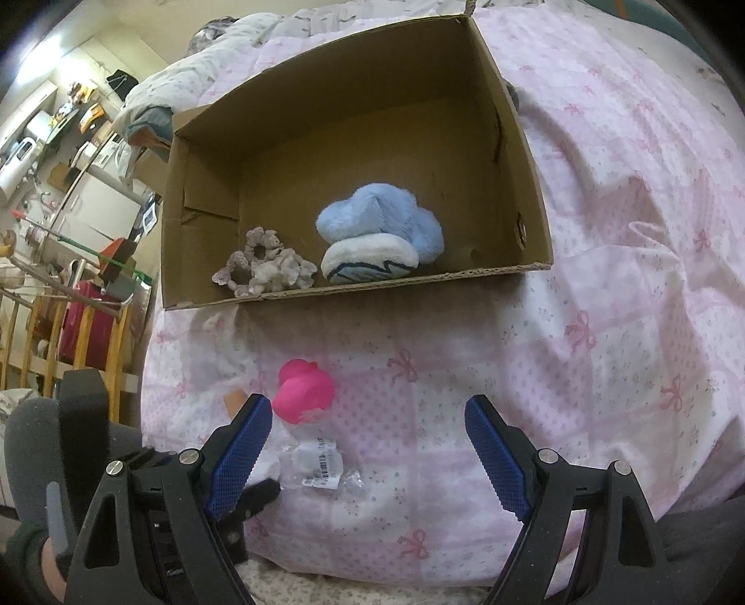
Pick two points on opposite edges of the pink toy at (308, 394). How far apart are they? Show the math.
Physical size: about 4.0 cm
Endpoints: (278, 387), (333, 400)
Size in the image = sqrt((333 - 278)^2 + (400 - 387)^2) = 57 px
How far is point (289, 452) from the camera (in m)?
0.201
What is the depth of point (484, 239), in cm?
19.9
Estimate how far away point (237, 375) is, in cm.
24.4
